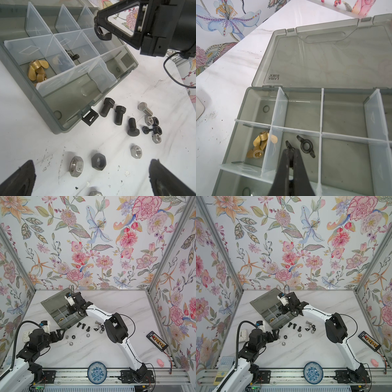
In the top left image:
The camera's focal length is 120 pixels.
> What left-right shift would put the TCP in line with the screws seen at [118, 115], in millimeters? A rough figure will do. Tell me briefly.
From here, 64 mm to the right.
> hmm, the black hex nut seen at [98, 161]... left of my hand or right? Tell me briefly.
Easy: right.
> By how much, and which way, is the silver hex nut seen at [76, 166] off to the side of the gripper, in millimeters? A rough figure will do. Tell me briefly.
It's 22 mm to the left.
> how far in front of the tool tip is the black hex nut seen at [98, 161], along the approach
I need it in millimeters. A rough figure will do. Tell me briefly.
78 mm in the pointing direction.
